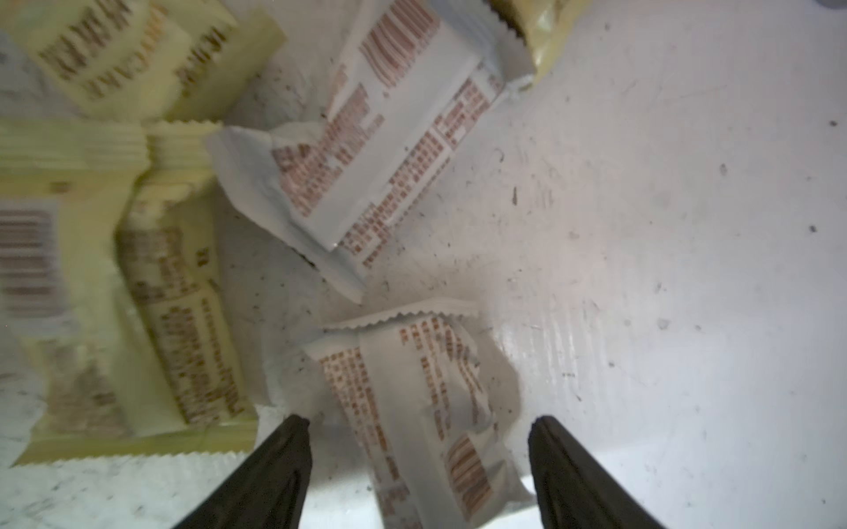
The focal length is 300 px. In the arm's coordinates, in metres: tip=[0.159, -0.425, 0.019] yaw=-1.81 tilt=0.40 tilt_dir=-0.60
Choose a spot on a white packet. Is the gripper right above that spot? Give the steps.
White packet: at (413, 389)
Where the gripper would land: (422, 430)
Error right in the image ~ -0.005 m
Error up in the image ~ 0.018 m
Image right, in the arm's axes = (cos(yaw), sin(yaw)) = (cos(-1.81), sin(-1.81)) = (-0.237, -0.972)
Image up, in the arm's axes = (-sin(yaw), cos(yaw)) = (0.972, -0.237)
Move = error right * image right + error up * image up = -0.005 * (-0.237, -0.972) + 0.018 * (0.972, -0.237) = (0.019, 0.001) m
New position = tip + move = (0.159, -0.425) + (0.019, 0.001) = (0.178, -0.424) m
Distance to move = sqrt(0.019**2 + 0.001**2) = 0.019 m
Lined up (within 0.02 m)? 0.019 < 0.02, so yes
